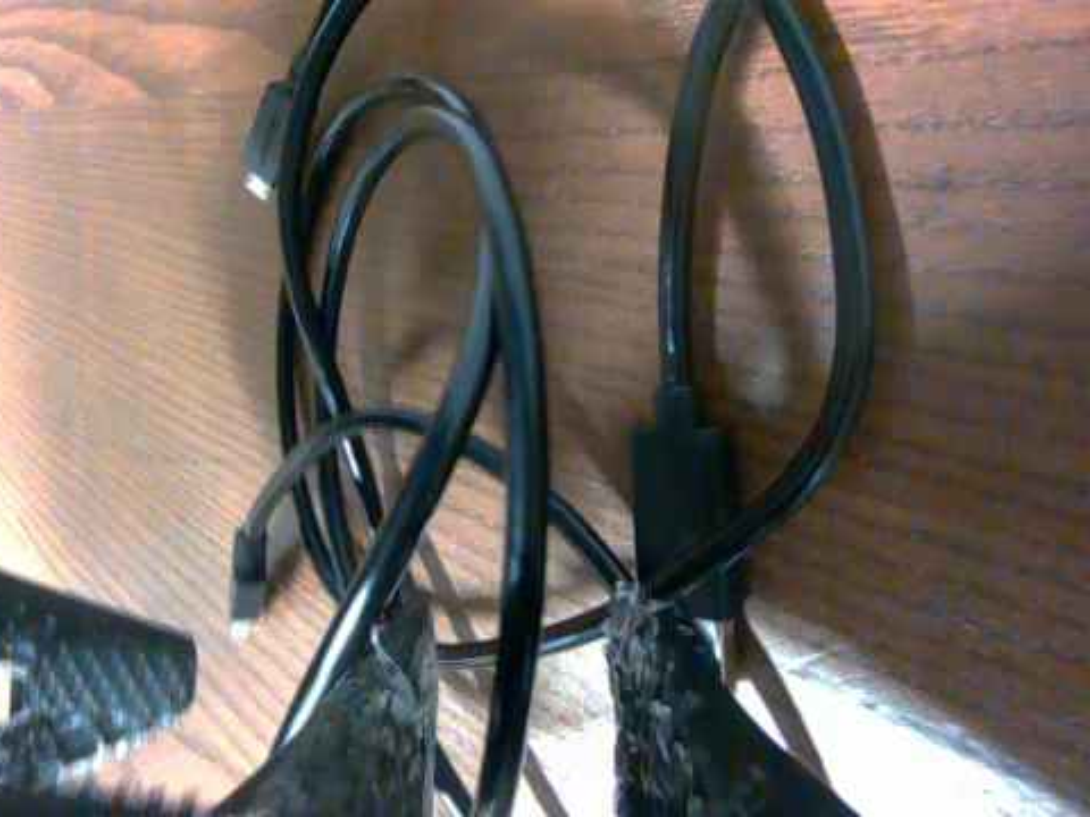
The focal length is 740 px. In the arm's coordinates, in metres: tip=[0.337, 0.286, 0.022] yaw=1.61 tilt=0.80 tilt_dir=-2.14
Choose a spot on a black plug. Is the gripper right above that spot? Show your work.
Black plug: at (680, 450)
Spot straight below the gripper: (628, 622)
Offset right in the picture ≈ 0.013 m
Offset up in the picture ≈ 0.029 m
Picture right, in the arm's axes = (cos(yaw), sin(yaw)) = (cos(1.61), sin(1.61)) = (-0.039, 0.999)
Picture up, in the arm's axes = (-sin(yaw), cos(yaw)) = (-0.999, -0.039)
Move = offset right · picture right + offset up · picture up = 0.013 · (-0.039, 0.999) + 0.029 · (-0.999, -0.039) = (-0.029, 0.012) m
New position = tip + move = (0.337, 0.286) + (-0.029, 0.012) = (0.308, 0.298) m
Length of the move = √((-0.029)² + 0.012²) = 0.031 m
Lined up (within 0.02 m)? 0.031 ≥ 0.02, so no
